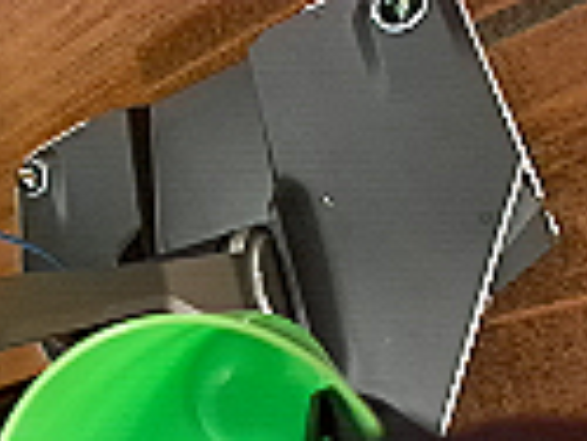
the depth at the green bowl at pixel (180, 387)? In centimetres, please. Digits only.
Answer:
16.1
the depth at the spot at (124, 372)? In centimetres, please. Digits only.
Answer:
14.1
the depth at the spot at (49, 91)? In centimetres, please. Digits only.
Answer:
92.9
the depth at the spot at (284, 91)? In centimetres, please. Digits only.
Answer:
47.1
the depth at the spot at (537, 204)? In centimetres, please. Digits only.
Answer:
37.6
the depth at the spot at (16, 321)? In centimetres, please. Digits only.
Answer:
20.5
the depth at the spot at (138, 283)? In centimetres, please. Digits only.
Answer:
27.2
